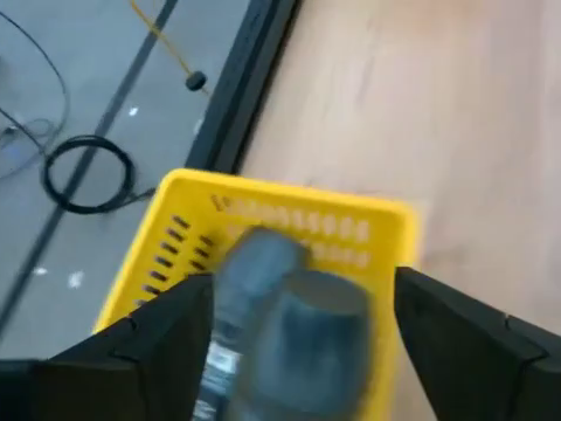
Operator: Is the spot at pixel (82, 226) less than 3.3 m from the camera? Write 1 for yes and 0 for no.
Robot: 1
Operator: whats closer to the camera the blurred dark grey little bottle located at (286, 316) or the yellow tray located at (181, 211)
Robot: The blurred dark grey little bottle, it seems.
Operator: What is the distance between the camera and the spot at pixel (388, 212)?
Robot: 0.139 m, roughly.
